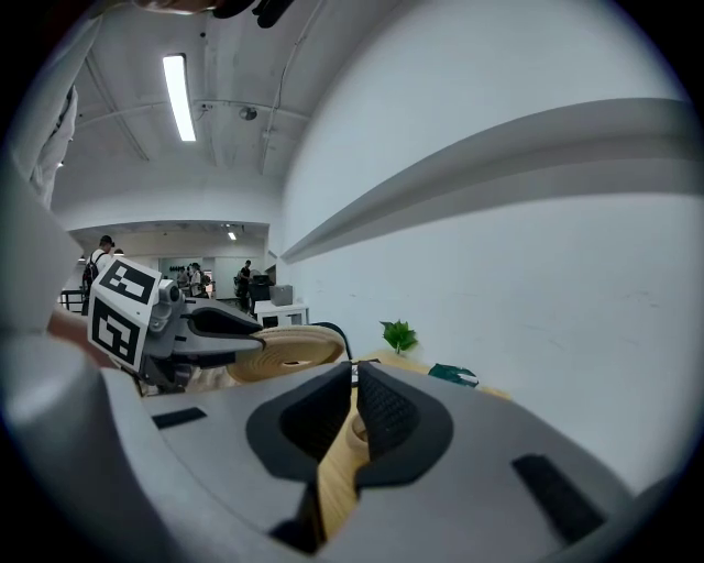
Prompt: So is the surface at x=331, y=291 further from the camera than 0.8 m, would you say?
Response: yes

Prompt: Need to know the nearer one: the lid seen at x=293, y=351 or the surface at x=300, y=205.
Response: the lid seen at x=293, y=351

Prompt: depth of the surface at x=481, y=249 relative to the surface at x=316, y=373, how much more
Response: 0.377 m

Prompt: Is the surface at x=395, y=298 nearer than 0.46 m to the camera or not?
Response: no

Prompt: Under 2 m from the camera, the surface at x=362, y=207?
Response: yes

